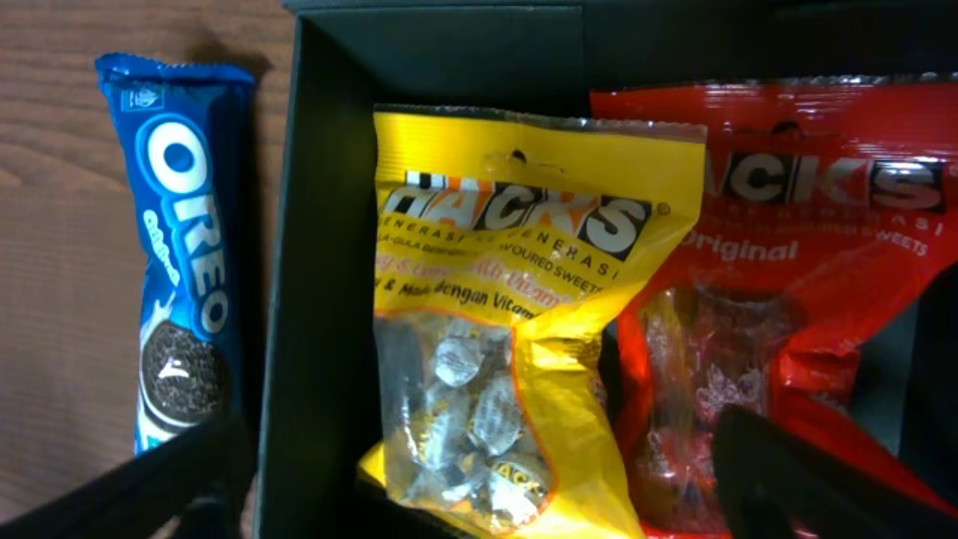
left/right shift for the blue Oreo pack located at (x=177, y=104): Left by 121 mm
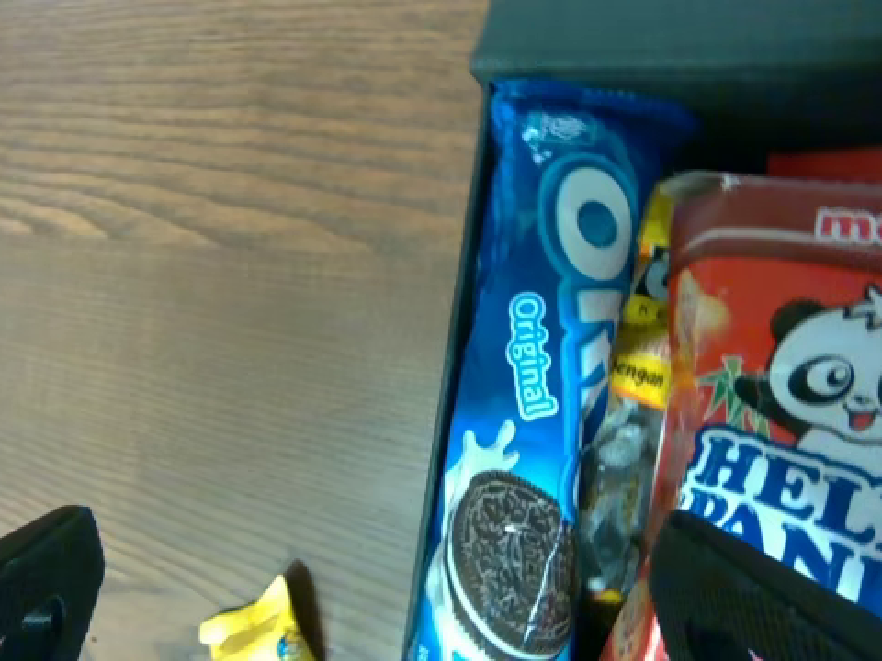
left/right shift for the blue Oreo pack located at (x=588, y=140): Right by 61 mm
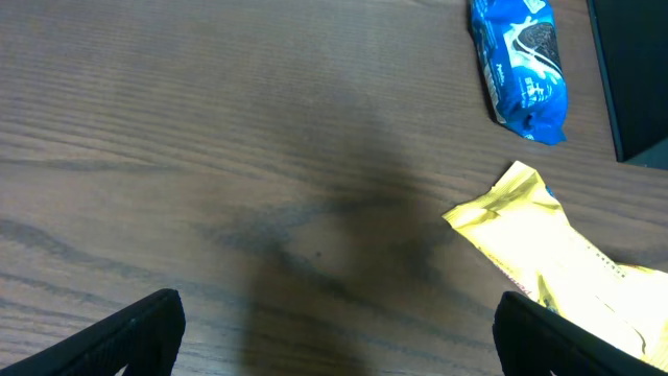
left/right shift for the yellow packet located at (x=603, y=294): Right by 134 mm
